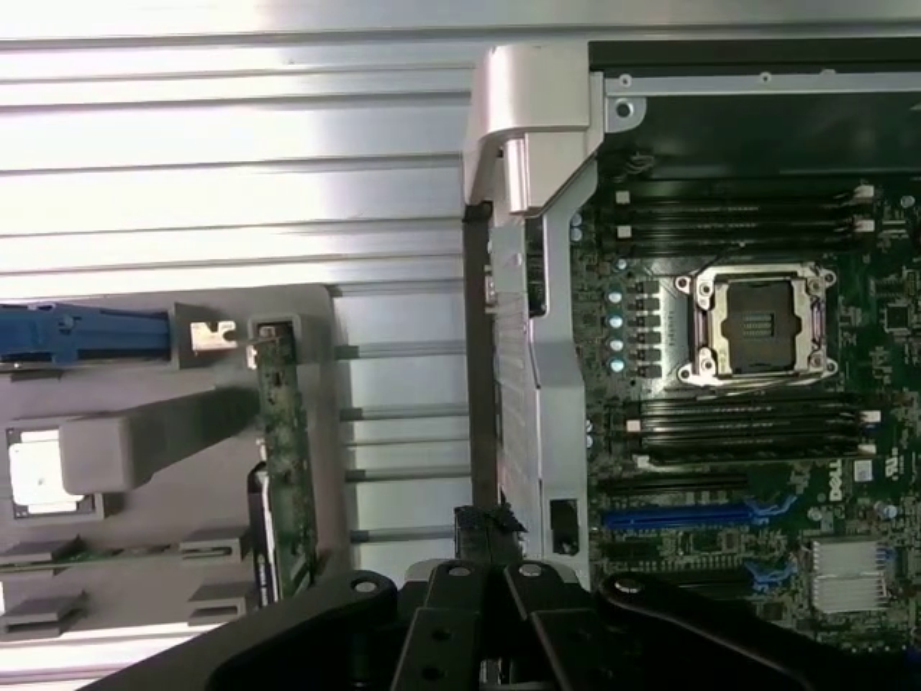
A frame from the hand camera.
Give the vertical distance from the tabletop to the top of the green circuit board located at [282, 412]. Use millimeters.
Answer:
81 millimeters.
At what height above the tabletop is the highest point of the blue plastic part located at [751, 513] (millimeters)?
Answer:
32 millimeters.
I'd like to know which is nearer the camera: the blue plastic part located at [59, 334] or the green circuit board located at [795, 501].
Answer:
The blue plastic part.
